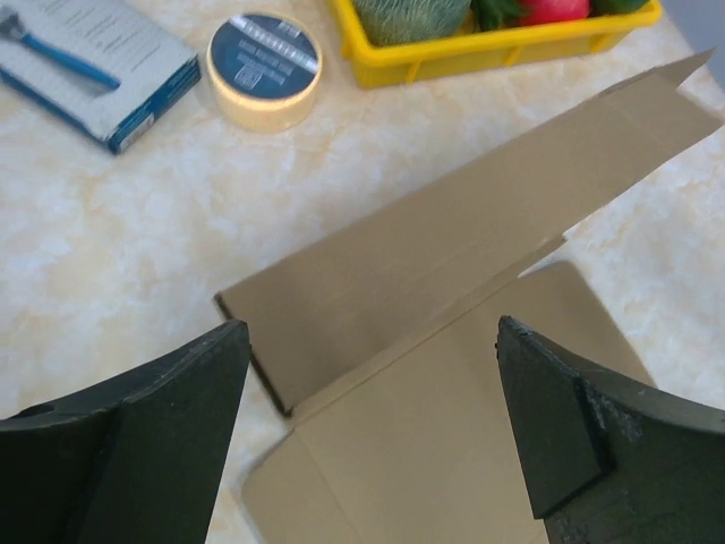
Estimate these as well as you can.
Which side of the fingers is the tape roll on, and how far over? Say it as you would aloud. left by ten centimetres
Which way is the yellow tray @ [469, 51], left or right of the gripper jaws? right
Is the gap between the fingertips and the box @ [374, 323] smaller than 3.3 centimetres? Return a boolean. false
